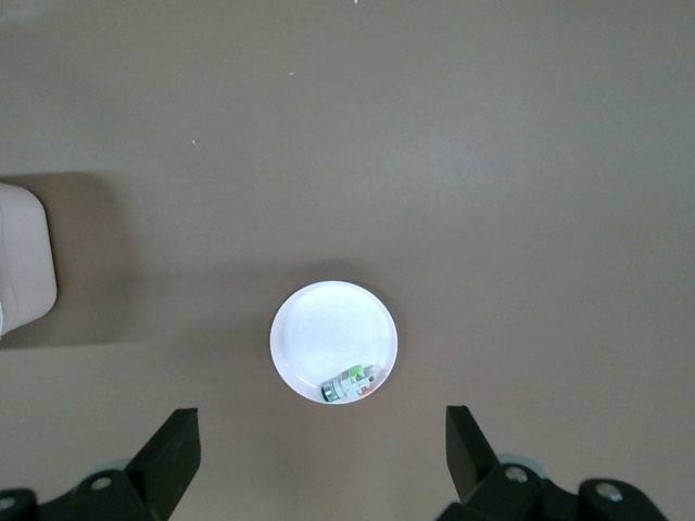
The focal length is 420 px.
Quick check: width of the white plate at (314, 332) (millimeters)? about 186 mm
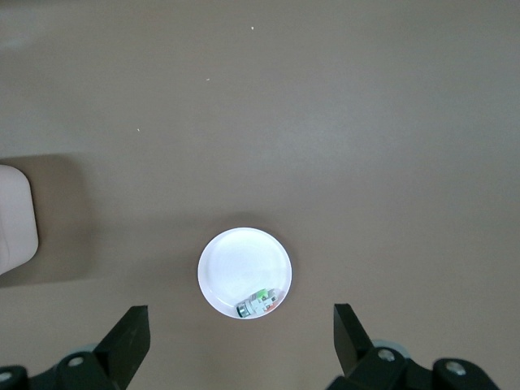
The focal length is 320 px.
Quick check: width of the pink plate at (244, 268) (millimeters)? about 186 mm
